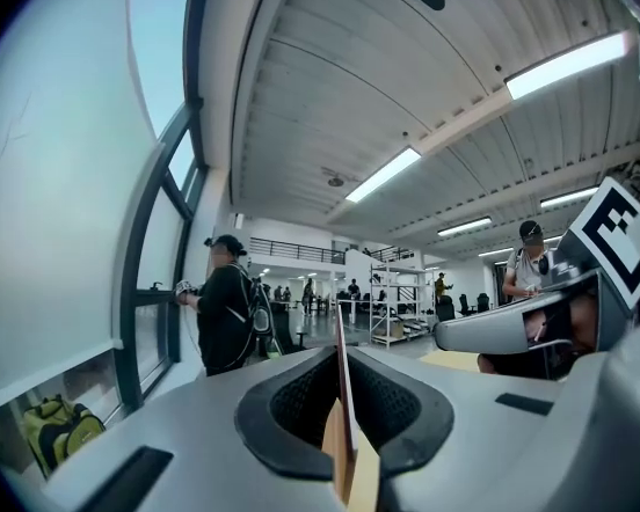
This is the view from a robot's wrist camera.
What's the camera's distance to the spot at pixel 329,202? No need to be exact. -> roughly 3.1 m
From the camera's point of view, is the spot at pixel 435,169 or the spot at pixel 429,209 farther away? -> the spot at pixel 429,209
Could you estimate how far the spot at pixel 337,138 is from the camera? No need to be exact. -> roughly 1.8 m
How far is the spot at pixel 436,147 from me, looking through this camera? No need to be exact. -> roughly 1.4 m
